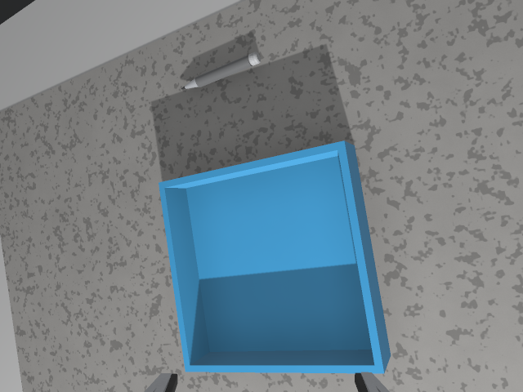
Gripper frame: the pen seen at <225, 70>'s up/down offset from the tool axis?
155mm up
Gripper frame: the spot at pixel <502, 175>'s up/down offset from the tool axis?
67mm up
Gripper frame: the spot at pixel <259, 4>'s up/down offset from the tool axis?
215mm up
